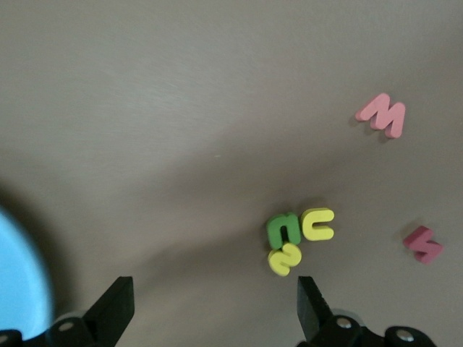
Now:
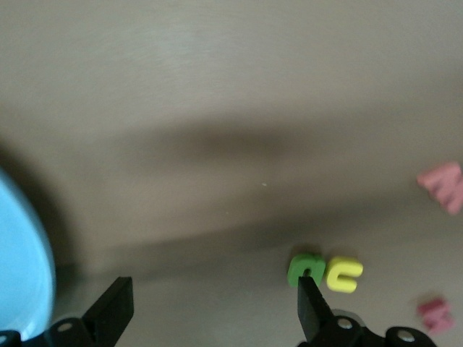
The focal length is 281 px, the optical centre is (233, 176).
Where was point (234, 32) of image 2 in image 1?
[154, 34]
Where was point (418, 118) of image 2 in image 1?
[335, 62]
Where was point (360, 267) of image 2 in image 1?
[331, 212]
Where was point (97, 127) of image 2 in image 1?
[60, 142]
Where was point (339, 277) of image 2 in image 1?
[314, 225]
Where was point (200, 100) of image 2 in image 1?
[140, 97]
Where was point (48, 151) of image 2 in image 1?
[23, 173]
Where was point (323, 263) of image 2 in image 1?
[295, 216]
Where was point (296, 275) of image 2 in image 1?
[274, 235]
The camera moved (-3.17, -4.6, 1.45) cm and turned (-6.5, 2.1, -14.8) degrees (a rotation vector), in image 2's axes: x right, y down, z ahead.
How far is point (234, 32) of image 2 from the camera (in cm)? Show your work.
In image 1: (154, 34)
Lens distortion: small
Without the rotation = (154, 34) rotated by (6.5, -2.1, 14.8) degrees = (183, -29)
Parallax in y = -29 - 32 = -61 px
Pixels from centre = -29 - 176 = -205 px
Depth = (focal length * move down - pixels from centre * move ahead) / parallax = (281 * (-4.6) - (-205) * 1.45) / (-61) = (-1292.6 - (-297.25)) / (-61) = -995.35 / (-61) = 16.3 cm
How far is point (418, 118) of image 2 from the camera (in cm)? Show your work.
In image 1: (335, 62)
Lens distortion: small
Without the rotation = (335, 62) rotated by (6.5, -2.1, 14.8) degrees = (359, 56)
Parallax in y = 56 - 118 = -62 px
Pixels from centre = 56 - 176 = -120 px
Depth = (focal length * move down - pixels from centre * move ahead) / parallax = (281 * (-4.6) - (-120) * 1.45) / (-62) = (-1292.6 - (-174)) / (-62) = -1118.6 / (-62) = 18.0 cm
